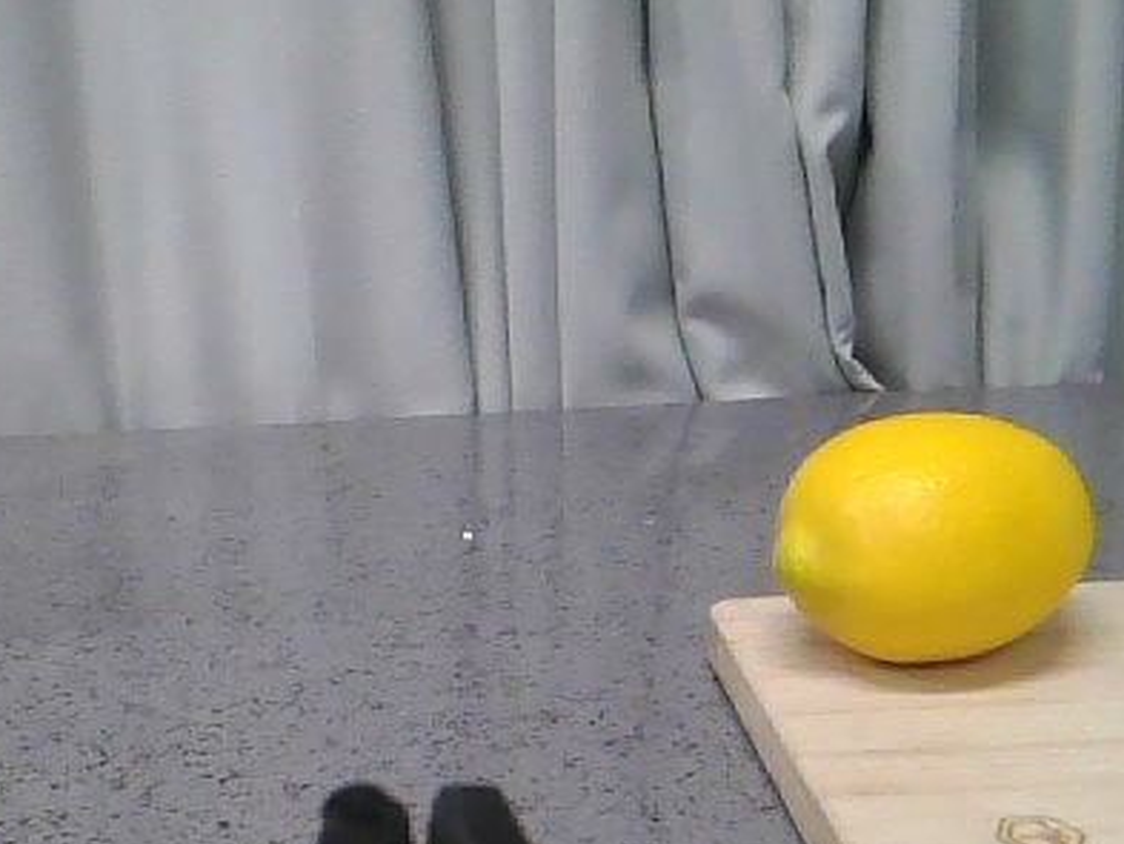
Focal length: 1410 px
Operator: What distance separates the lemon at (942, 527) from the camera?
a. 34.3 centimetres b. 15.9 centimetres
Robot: a
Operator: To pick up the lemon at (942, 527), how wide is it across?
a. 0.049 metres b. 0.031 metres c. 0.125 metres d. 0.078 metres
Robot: d
